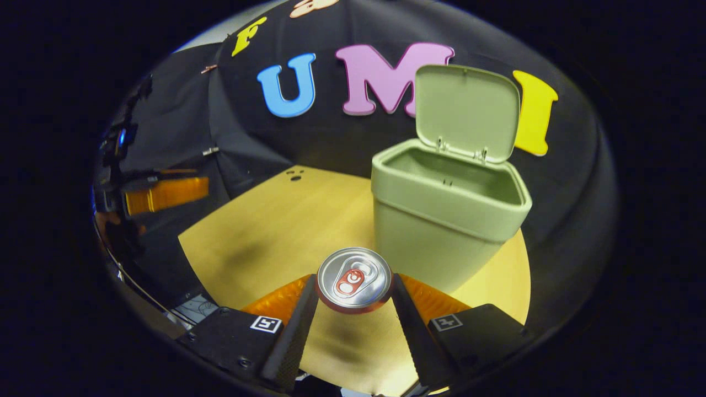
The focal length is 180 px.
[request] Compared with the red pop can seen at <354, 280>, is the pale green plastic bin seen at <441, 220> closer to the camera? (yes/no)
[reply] No
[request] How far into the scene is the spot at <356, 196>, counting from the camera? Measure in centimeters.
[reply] Roughly 64.6 centimeters.
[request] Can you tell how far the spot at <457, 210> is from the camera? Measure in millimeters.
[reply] 153 millimeters from the camera.
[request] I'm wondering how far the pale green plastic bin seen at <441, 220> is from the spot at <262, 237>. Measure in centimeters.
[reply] About 49.8 centimeters.
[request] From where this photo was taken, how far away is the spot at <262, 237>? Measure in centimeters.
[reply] Depth: 48.2 centimeters.
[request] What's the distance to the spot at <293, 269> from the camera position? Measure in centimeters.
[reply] Depth: 38.6 centimeters.
